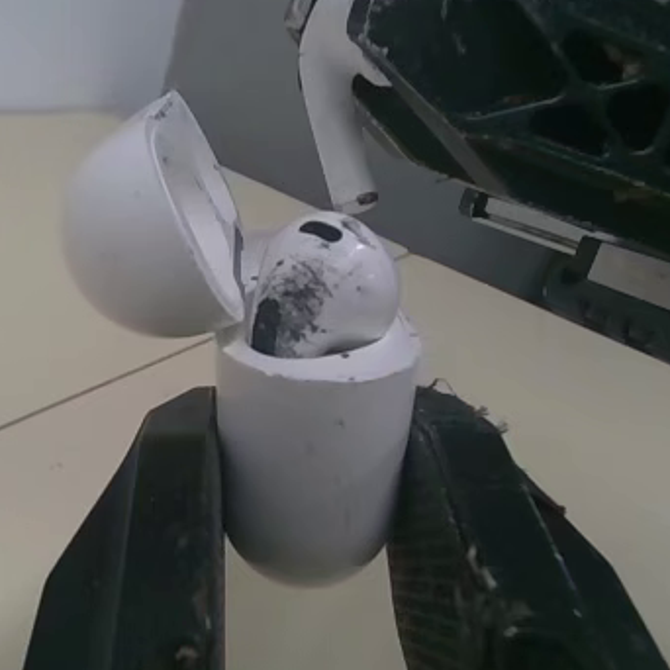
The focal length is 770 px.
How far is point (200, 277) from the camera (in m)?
0.07
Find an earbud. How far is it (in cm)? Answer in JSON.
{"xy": [326, 288], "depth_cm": 7.1}
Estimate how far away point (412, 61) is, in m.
0.08
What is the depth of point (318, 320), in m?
0.07
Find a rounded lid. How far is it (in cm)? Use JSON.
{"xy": [151, 228], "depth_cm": 6.8}
